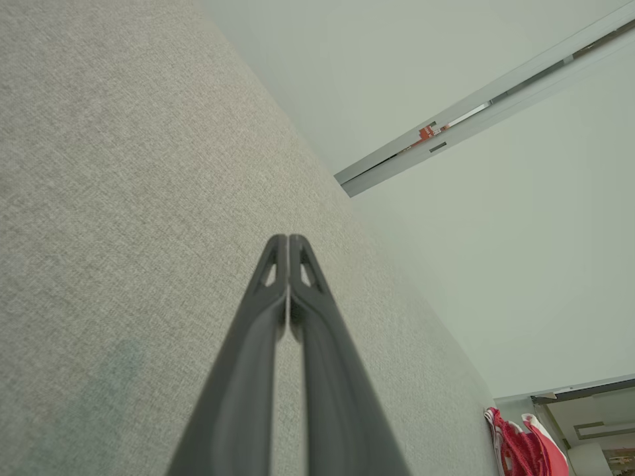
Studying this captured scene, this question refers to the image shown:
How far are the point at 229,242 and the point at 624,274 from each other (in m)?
1.024

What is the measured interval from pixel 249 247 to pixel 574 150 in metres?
0.748

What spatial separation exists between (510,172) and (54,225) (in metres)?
0.812

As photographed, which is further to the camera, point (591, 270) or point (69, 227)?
point (591, 270)

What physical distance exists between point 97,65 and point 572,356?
1.328m

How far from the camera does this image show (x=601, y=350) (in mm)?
1006

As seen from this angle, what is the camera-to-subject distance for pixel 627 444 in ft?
11.178

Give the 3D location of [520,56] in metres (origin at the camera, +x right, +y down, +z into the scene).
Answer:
(0.363, -0.326, 0.596)

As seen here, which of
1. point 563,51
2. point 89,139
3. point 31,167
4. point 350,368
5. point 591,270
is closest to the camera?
point 350,368

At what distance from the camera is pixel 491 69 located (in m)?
0.614

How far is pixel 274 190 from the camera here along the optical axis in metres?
0.282

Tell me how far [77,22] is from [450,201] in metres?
0.767

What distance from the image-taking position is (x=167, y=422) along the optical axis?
0.468 ft

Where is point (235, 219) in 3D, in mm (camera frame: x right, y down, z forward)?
(-58, -14, 225)

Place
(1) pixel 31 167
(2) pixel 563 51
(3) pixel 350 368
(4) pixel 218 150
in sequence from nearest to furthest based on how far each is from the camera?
1. (3) pixel 350 368
2. (1) pixel 31 167
3. (4) pixel 218 150
4. (2) pixel 563 51

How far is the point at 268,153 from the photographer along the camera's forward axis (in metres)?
0.304

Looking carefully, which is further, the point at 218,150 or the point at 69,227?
the point at 218,150

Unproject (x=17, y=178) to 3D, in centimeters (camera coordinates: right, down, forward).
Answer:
(-13.0, -2.6, 12.2)

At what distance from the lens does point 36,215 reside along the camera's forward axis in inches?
4.88

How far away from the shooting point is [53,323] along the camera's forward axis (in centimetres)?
11.8

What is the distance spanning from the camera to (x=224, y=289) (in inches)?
7.63

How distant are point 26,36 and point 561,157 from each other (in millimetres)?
855

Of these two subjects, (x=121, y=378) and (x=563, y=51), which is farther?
(x=563, y=51)
